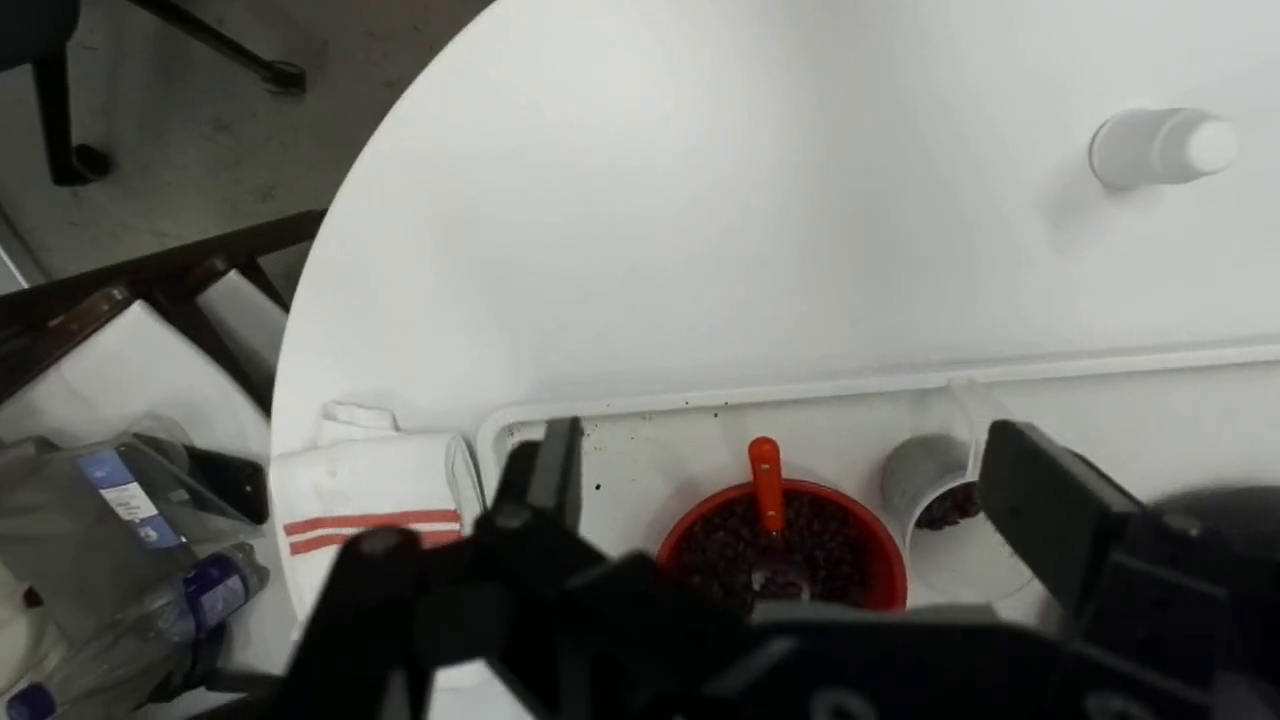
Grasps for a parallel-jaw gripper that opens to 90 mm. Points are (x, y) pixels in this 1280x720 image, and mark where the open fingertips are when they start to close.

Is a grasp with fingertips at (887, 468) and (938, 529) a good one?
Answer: Yes

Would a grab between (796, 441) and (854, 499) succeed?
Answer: No

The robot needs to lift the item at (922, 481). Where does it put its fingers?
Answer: [[885, 538], [964, 462]]

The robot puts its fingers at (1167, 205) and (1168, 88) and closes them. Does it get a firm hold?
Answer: Yes

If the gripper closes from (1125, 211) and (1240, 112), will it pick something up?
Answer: Yes

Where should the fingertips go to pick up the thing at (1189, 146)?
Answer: [[1154, 203], [1171, 90]]

